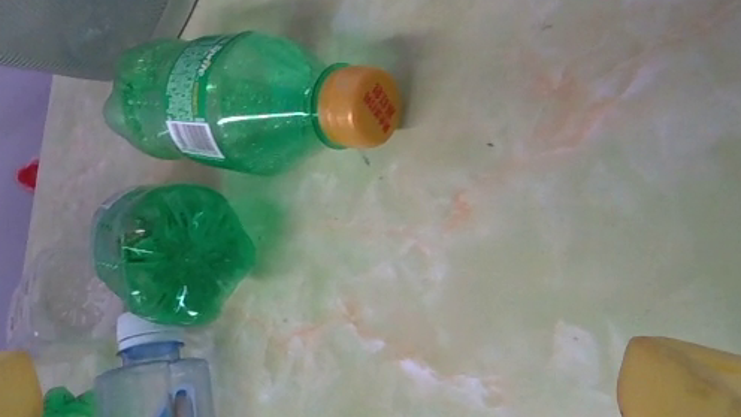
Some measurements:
Prompt: Does the orange-capped green plastic bottle at pixel (x=247, y=103) appear somewhere other than right of the photo's centre?
Response: yes

Prompt: Of the two ends of the x-interval covering the orange-capped green plastic bottle at pixel (x=247, y=103) and the white cap at pixel (x=135, y=331), which, right or left, is set by the orange-capped green plastic bottle at pixel (x=247, y=103)?
Response: right

Prompt: If the photo were flipped upside down, which of the white cap at pixel (x=135, y=331) or the orange-capped green plastic bottle at pixel (x=247, y=103) would end up nearer the bottom edge?
Response: the orange-capped green plastic bottle

